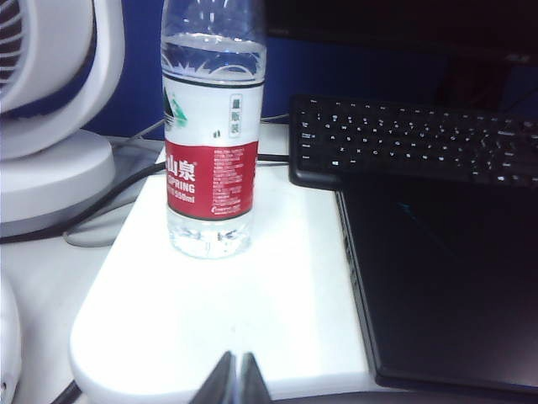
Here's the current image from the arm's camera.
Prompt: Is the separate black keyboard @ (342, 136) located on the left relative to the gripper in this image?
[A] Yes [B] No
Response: B

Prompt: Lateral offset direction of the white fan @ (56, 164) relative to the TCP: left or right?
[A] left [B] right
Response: A

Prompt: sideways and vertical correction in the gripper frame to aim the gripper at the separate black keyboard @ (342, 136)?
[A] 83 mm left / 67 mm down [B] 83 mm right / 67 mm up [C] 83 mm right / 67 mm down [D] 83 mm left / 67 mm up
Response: C

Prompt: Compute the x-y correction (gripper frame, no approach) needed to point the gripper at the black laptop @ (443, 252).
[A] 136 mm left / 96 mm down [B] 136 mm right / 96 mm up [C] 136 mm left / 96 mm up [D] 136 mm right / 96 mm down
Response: D

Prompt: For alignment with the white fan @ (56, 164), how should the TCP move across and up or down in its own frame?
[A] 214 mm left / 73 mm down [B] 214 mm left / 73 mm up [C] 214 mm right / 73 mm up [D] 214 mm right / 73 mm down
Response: A

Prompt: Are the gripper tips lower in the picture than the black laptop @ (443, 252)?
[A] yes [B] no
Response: A

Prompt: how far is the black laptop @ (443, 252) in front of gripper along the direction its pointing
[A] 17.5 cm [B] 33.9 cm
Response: A

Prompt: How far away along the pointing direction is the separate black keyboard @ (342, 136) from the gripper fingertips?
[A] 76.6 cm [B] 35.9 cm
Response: B

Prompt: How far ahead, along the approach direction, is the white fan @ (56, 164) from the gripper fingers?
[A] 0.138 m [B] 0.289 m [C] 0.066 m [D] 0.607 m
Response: B

